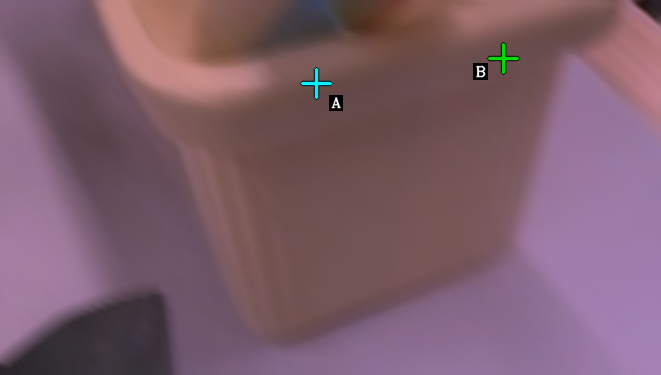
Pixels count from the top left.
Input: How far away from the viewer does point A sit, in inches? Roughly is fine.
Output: 9
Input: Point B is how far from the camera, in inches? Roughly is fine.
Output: 10
